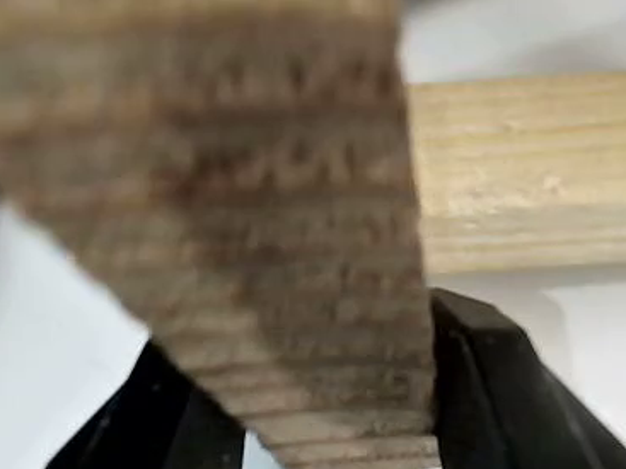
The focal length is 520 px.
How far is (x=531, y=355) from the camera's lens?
0.06 m

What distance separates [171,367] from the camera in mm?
67

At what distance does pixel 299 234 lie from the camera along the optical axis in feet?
0.19

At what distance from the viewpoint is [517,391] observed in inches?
2.31

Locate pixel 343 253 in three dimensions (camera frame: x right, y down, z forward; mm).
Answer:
(3, 2, 57)

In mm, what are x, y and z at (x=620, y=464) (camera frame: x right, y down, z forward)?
(36, 27, 56)

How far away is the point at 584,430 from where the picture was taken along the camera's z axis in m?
0.06

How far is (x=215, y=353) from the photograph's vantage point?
63mm

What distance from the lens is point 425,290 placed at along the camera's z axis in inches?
2.36

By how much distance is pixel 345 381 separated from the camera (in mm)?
68

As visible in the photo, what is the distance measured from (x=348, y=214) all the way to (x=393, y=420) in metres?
0.04

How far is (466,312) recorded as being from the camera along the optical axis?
7.2 cm

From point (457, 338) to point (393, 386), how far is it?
11mm

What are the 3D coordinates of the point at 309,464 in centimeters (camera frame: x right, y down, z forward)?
(-0.1, 4.2, 9.1)

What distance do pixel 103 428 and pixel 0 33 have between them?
0.144 feet

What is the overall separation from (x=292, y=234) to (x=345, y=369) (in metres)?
0.02
